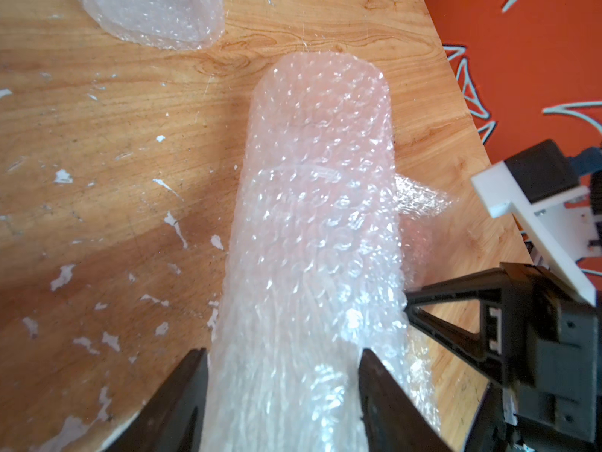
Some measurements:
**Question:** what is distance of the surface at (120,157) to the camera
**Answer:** 5.0 inches

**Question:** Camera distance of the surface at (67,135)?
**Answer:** 4.5 inches

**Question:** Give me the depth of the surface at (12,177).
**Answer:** 4.0 inches

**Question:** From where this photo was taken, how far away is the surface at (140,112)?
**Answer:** 5.4 inches

